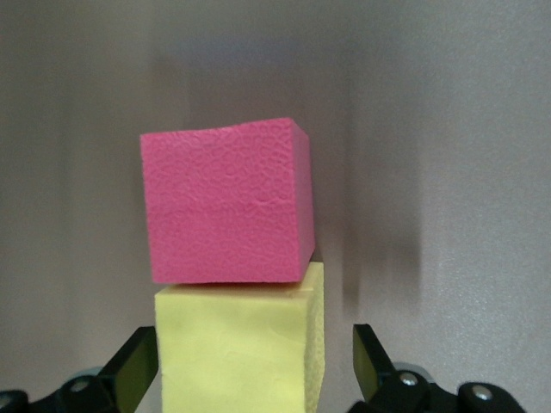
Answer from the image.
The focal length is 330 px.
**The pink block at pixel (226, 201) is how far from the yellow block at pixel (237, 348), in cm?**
5.5 cm.

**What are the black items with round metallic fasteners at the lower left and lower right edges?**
They are the fingers of a gripper.

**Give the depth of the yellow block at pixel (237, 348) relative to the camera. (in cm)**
12.3 cm.

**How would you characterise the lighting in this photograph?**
Dim and fairly soft.

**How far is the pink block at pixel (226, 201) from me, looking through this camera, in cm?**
12.2 cm.

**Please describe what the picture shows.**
A pink foam-like block rests against a yellow block in front of a plain grey, faintly reflective surface, with two black gripper fingers visible at the lower edges.

